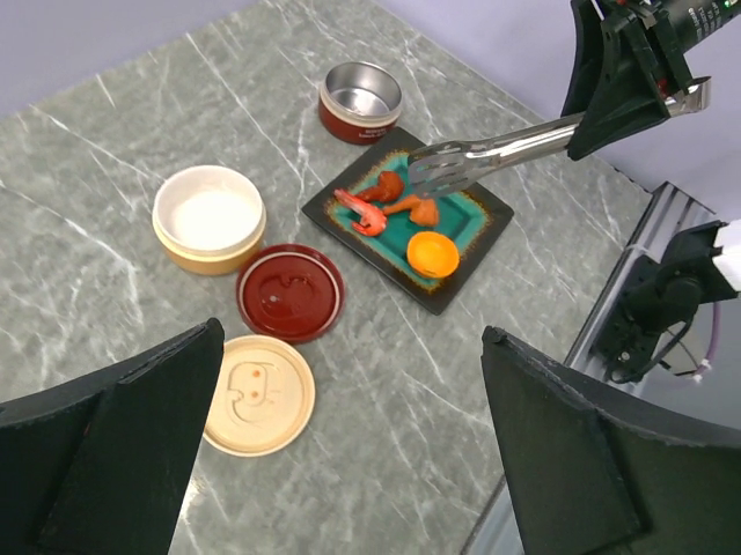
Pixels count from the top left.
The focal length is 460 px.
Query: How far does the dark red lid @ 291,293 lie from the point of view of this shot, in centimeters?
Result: Maybe 50.7 cm.
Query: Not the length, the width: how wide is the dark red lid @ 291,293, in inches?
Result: My estimate is 4.7 in.
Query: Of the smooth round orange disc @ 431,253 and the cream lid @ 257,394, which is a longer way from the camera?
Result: The smooth round orange disc is farther.
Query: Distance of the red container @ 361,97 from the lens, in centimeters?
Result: It's roughly 66.5 cm from the lens.
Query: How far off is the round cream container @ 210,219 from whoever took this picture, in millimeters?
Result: Approximately 509 mm.
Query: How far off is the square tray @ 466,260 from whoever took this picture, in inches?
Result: 22.3 in from the camera.
